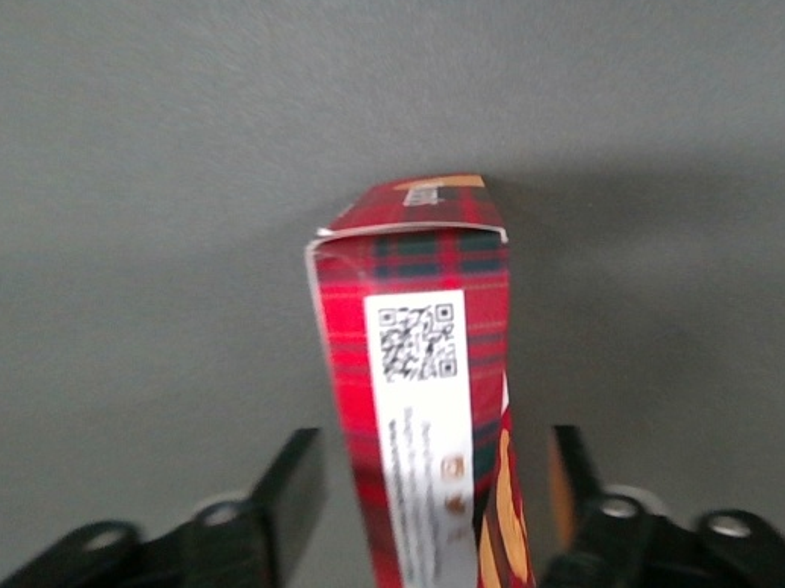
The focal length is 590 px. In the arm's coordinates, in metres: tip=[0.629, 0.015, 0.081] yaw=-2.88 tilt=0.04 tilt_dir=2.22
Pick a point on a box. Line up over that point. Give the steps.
Box: at (412, 339)
Where the gripper would land: (431, 444)
Gap right in the picture ≈ -0.001 m
Gap up in the picture ≈ 0.045 m
Picture right, in the arm's axes = (cos(yaw), sin(yaw)) = (cos(-2.88), sin(-2.88)) = (-0.966, -0.259)
Picture up, in the arm's axes = (-sin(yaw), cos(yaw)) = (0.259, -0.966)
Move = gap right · picture right + gap up · picture up = -0.001 · (-0.966, -0.259) + 0.045 · (0.259, -0.966) = (0.013, -0.043) m
Target = tip + move = (0.629, 0.015) + (0.013, -0.043) = (0.642, -0.028) m
Distance to move = √(0.013² + (-0.043)²) = 0.045 m
Lined up to begin with (within 0.02 m)? 0.045 ≥ 0.02, so no
